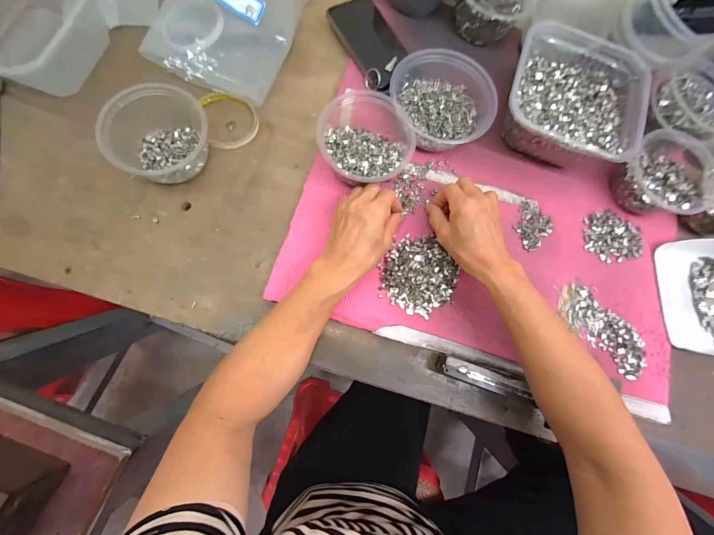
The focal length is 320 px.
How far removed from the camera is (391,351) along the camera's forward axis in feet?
1.300

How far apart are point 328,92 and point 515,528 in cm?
78.1

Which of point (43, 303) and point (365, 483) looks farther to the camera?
point (43, 303)

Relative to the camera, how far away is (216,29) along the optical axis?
0.436m

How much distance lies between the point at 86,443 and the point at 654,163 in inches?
32.18

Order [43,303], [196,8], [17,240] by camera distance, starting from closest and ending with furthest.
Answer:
1. [17,240]
2. [196,8]
3. [43,303]

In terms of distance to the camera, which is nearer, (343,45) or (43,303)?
(343,45)

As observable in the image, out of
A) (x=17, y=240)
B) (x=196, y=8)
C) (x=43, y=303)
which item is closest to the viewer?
(x=17, y=240)

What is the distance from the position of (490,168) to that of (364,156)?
0.191 meters

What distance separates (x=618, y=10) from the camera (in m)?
0.437

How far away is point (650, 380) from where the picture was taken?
40.4cm

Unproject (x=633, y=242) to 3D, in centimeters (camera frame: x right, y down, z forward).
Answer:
(37.9, -3.4, 43.8)

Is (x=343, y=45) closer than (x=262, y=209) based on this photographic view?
No

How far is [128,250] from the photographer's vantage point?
1.262ft

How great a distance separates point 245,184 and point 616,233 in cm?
50.8

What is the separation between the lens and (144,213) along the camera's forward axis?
397 mm

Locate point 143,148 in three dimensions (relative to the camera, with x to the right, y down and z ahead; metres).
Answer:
(-0.270, -0.151, 0.406)

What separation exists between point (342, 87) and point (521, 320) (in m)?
0.389

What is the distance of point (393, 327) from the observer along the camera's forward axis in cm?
39.2

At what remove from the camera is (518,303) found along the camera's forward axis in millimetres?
331

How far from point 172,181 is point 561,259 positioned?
0.518 m

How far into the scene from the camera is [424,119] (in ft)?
1.380

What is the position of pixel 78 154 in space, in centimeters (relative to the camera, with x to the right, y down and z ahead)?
(-34.7, -14.1, 39.9)
